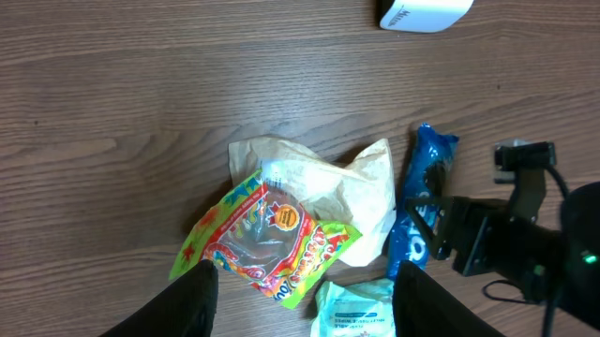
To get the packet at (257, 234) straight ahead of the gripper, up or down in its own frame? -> Down
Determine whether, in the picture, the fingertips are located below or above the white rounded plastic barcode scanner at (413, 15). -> Below
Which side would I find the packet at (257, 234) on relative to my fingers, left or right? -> Left
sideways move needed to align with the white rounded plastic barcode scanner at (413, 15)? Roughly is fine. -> Right: 12 cm
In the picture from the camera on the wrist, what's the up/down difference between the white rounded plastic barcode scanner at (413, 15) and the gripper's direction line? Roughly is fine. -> Up: 8 cm
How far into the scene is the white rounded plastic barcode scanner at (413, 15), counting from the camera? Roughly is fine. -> 33 cm
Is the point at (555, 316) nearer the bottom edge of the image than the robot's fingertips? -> Yes
